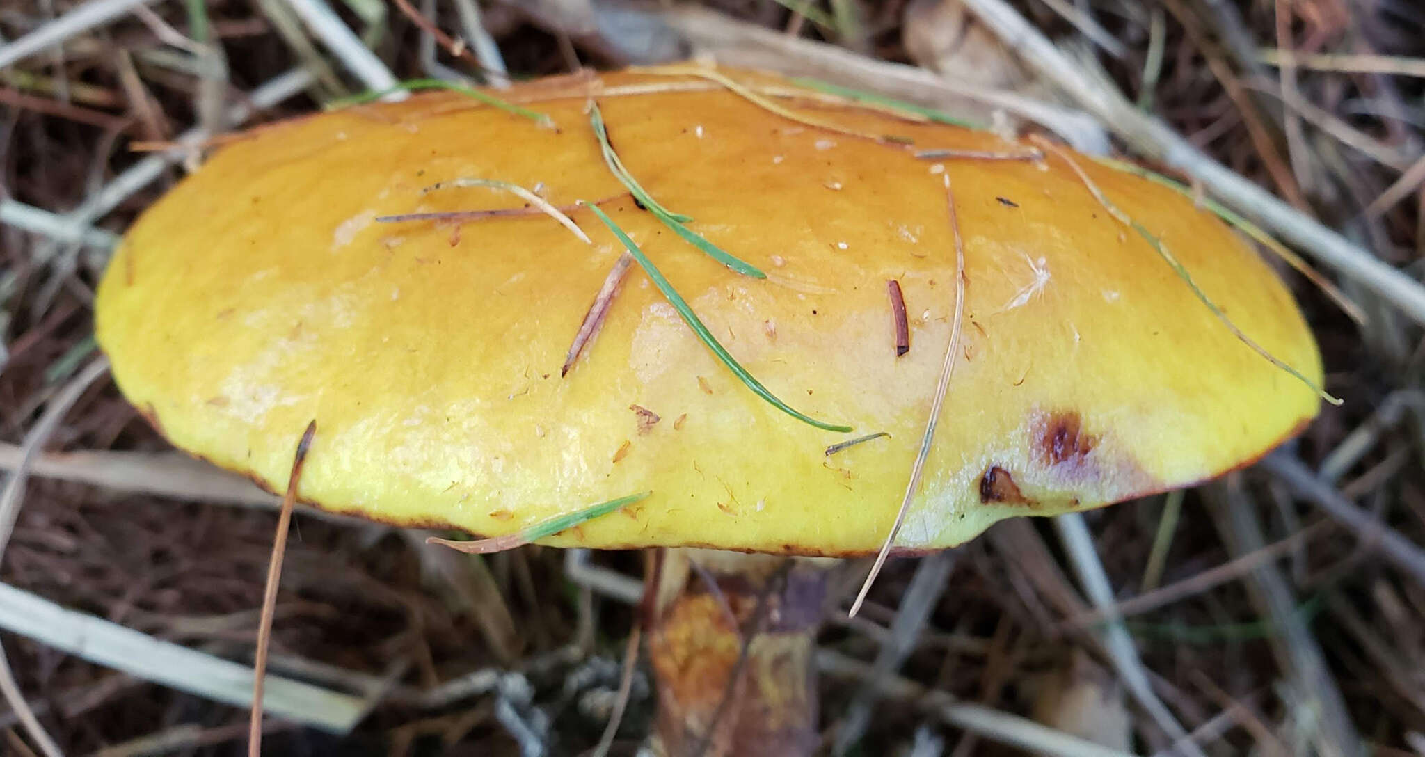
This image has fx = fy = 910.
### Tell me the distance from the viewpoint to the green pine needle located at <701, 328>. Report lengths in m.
0.07 metres

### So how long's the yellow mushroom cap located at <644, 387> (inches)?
4 inches

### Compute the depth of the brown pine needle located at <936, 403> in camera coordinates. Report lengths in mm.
77 millimetres

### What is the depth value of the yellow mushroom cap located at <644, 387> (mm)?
75 millimetres

